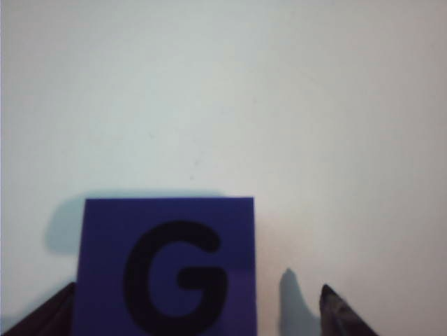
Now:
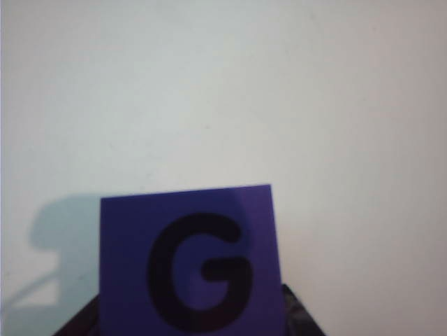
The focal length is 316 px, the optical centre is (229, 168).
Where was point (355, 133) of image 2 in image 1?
[428, 86]
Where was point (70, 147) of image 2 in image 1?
[109, 143]
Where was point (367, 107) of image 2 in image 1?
[436, 55]
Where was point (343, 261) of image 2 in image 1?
[436, 236]
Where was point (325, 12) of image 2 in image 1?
out of view
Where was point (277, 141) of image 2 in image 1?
[338, 107]
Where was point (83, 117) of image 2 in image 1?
[118, 108]
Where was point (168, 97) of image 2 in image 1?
[207, 74]
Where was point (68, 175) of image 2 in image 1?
[111, 174]
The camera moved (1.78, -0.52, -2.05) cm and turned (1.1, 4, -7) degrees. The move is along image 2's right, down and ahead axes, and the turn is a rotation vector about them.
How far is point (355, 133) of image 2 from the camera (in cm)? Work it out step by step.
Match in image 1: (428, 86)
Lens distortion: small
Without the rotation = (428, 86) rotated by (-1.1, -4, 7) degrees = (405, 118)
Shift in x = 405 - 355 = 50 px
Pixels from centre = 405 - 229 = 176 px
Depth = (focal length * move right - pixels from centre * move ahead) / shift = (316 * 1.78 - 176 * (-2.05)) / 50 = (562.48 - (-360.8)) / 50 = 923.28 / 50 = 18.5 cm
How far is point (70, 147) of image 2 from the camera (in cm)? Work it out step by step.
Match in image 1: (109, 143)
Lens distortion: small
Without the rotation = (109, 143) rotated by (-1.1, -4, 7) degrees = (87, 132)
Shift in x = 87 - 70 = 17 px
Pixels from centre = 87 - 229 = -142 px
Depth = (focal length * move right - pixels from centre * move ahead) / shift = (316 * 1.78 - (-142) * (-2.05)) / 17 = (562.48 - 291.1) / 17 = 271.38 / 17 = 16.0 cm
